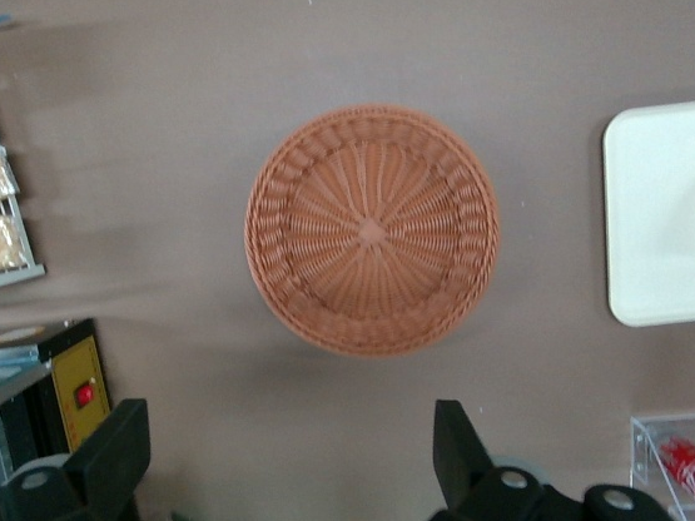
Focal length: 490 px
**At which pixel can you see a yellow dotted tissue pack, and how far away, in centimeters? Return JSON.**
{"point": null, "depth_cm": null}

